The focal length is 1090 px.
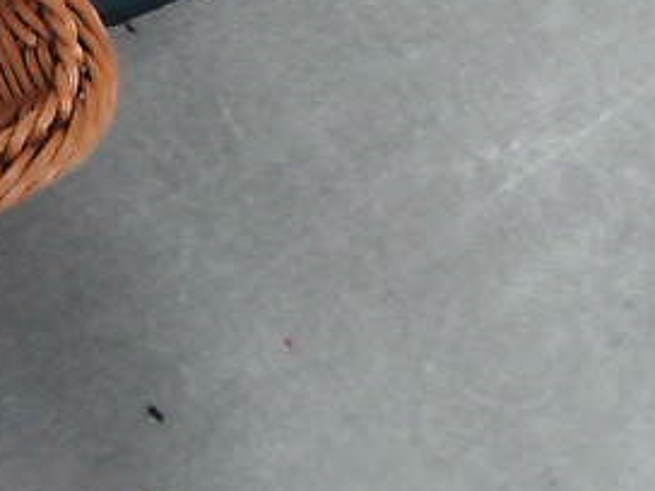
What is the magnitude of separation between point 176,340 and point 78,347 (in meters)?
0.026

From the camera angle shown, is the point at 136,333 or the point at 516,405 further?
the point at 516,405

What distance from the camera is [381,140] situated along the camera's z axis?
370 millimetres

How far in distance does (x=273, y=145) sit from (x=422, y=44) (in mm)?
72

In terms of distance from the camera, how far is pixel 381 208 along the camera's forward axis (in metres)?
0.360

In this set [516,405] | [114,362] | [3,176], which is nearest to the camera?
[3,176]

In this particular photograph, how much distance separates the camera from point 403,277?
353 millimetres

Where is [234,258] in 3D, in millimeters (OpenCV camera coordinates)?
(-27, 4, 339)

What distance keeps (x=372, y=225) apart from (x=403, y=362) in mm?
47

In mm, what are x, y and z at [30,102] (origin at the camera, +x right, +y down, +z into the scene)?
(-69, -34, 277)

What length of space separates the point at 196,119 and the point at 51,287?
0.070 metres

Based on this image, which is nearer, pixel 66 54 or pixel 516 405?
pixel 66 54

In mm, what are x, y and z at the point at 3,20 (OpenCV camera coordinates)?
(-78, -55, 288)

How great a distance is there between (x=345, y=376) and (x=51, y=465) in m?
0.084

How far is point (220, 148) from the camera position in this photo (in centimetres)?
35.1

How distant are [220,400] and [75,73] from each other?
3.97 inches

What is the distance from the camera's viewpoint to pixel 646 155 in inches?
15.87

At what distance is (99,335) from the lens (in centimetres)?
31.9

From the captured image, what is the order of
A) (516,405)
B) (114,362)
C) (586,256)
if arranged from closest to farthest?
(114,362), (516,405), (586,256)

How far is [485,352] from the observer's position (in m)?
0.351

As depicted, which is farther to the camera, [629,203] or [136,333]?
[629,203]

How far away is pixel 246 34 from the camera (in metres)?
0.370

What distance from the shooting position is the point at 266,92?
0.363 meters
